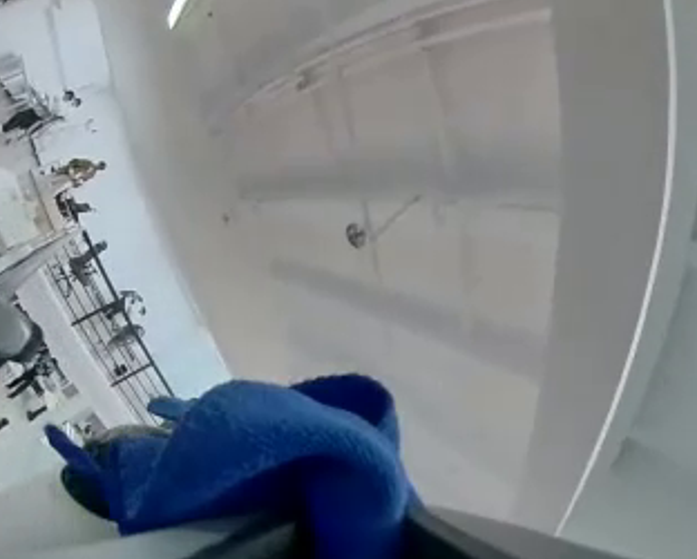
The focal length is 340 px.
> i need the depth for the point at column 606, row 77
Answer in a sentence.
The point at column 606, row 77 sits about 48.6 cm away.
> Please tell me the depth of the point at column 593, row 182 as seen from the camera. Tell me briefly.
Roughly 57.8 cm.
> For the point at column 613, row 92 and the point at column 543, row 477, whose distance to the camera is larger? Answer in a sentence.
That's the point at column 543, row 477.
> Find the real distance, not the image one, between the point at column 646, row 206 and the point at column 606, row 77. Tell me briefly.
24.7 cm or so.
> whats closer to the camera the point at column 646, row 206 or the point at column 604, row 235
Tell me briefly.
the point at column 646, row 206
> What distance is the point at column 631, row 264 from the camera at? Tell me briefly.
56.4 cm or so.
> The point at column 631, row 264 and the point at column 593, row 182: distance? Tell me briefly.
Around 18.2 cm.
